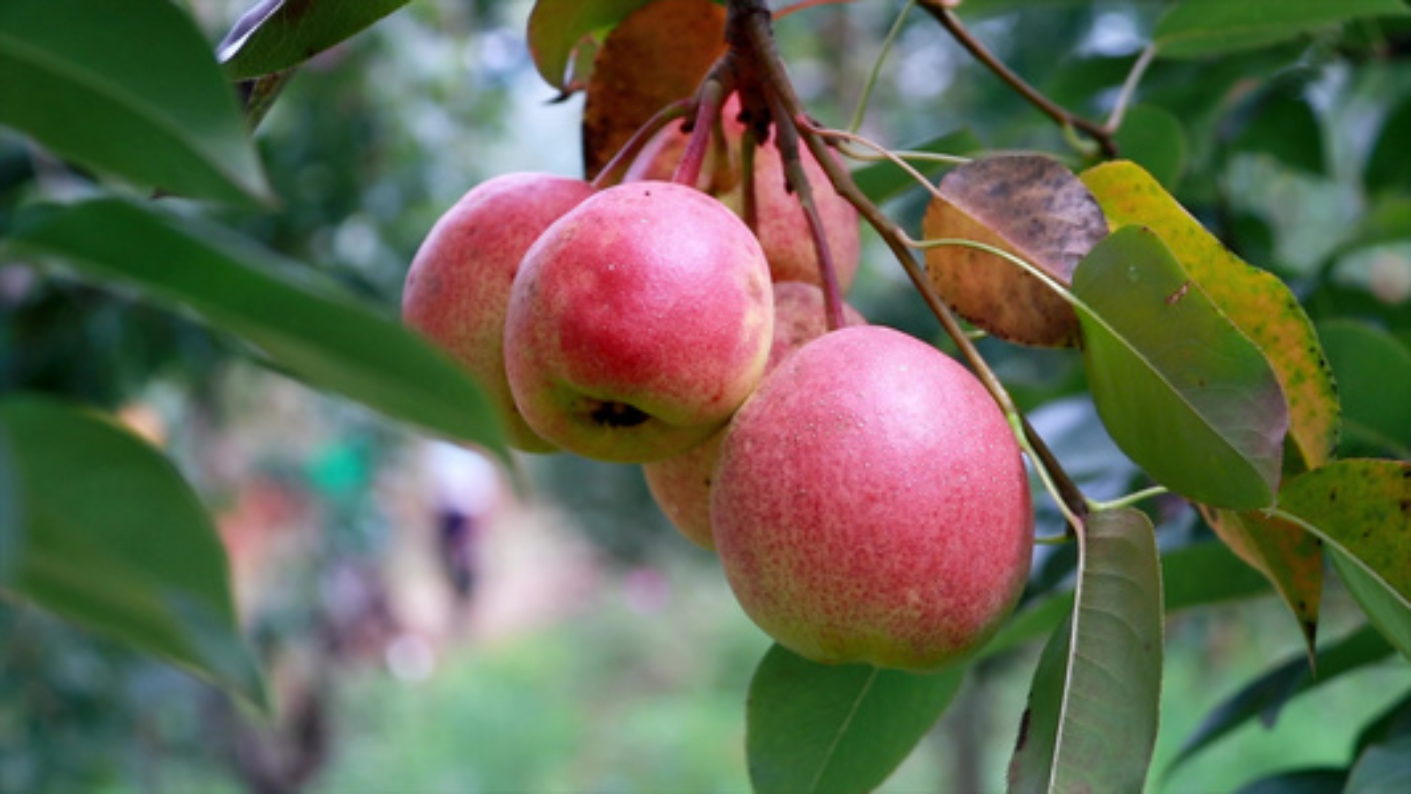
Looking through the camera, the apple stem at (808, 207) is about 474mm away.
The camera sees the apple cluster at (742, 398) at a depth of 463mm.
From the lens, the brown dried leaf at (1017, 228) is about 472mm away.
The range from the camera to the sunlit leaf at (1232, 300) is 468mm.
From where the picture was taken, the apple at (872, 504) is about 435mm away.
For the point at (25, 115) versus the point at (562, 334), the deeper object is the point at (562, 334).
The point at (1086, 657) is at a depth of 447mm.
From where the picture was taken, the point at (586, 292) is about 444mm away.
